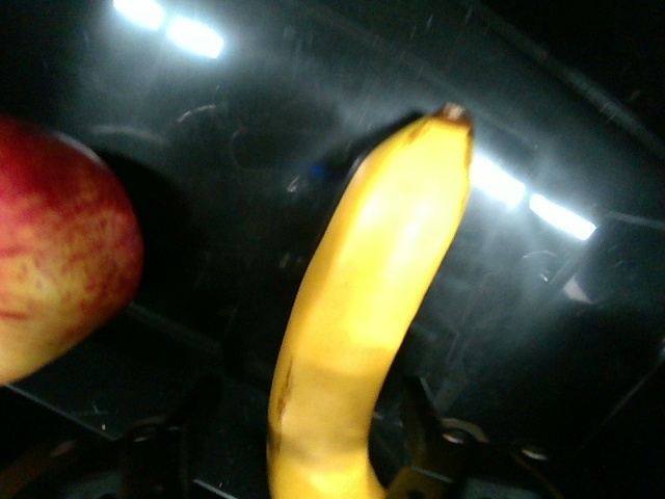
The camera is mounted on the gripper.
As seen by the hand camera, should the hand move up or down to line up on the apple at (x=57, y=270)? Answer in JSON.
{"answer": "up"}
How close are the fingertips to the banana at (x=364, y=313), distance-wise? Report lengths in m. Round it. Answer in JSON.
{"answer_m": 0.07}
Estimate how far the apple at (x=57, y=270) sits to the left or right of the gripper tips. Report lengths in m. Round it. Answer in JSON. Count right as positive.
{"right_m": -0.05}
